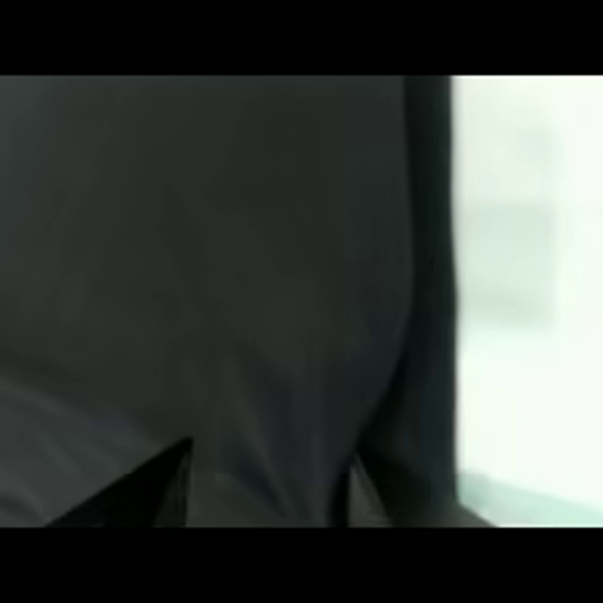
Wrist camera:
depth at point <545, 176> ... 5.5 in
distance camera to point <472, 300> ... 6.5 in
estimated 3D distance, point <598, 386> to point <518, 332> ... 0.9 in
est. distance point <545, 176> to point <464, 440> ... 3.3 in
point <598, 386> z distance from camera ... 6.2 in
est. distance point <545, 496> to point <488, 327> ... 2.2 in
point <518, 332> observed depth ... 6.4 in
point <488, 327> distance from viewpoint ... 6.5 in
